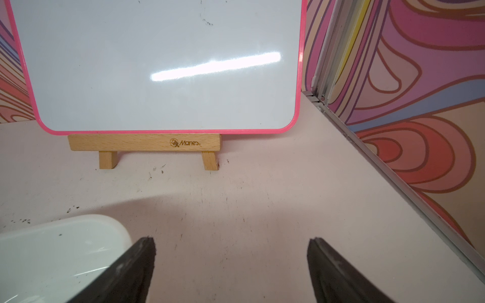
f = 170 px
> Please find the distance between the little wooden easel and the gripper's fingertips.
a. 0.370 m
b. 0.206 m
b
